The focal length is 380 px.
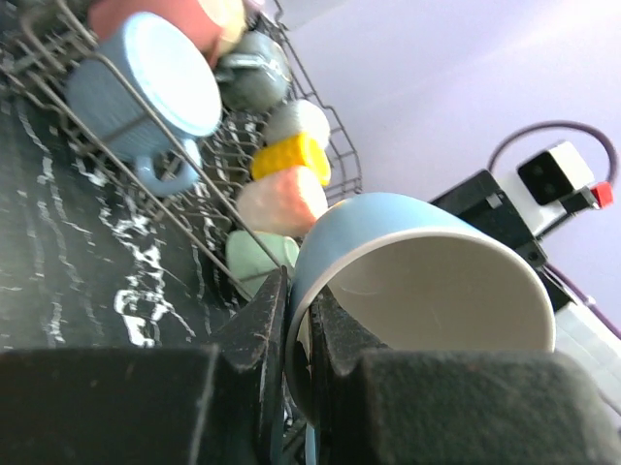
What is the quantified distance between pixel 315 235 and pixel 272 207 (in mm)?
309

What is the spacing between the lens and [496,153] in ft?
2.260

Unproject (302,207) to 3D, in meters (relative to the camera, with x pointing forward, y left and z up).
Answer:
(0.444, 0.002, 0.032)

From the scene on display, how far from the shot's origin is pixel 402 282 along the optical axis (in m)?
0.181

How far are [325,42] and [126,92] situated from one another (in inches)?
26.99

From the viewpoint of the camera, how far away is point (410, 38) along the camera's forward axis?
768mm

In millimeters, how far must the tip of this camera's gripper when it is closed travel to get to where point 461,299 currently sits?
69

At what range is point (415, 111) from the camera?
762mm

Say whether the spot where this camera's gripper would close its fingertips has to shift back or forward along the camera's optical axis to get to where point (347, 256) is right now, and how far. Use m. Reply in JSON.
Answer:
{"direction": "back", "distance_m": 0.042}

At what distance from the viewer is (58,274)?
0.273 meters

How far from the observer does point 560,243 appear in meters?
0.648

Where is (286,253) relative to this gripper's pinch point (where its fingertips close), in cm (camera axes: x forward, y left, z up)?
(26.2, 1.6, -0.1)

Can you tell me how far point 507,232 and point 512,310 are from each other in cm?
21.4

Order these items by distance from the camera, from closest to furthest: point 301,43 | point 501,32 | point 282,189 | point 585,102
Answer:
point 282,189 → point 585,102 → point 501,32 → point 301,43

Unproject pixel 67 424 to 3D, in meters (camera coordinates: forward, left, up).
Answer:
(0.030, 0.019, -0.015)

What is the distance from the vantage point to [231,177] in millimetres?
507

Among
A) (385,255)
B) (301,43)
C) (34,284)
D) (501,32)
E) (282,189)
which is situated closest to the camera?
(385,255)

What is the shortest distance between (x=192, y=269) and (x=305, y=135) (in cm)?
25.4

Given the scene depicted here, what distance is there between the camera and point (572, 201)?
0.314 m

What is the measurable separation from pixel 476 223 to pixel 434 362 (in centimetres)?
32.9

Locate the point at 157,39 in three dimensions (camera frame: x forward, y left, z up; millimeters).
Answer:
(293, 113, 152)

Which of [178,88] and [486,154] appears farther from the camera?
[486,154]

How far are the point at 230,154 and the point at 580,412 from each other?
0.493 meters

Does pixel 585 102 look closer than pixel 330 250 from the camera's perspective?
No

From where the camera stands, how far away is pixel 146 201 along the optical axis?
1.199 feet

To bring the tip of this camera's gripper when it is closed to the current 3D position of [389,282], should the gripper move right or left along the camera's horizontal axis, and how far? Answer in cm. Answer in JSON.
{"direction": "right", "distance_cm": 4.3}

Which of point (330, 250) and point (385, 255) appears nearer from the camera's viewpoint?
point (330, 250)
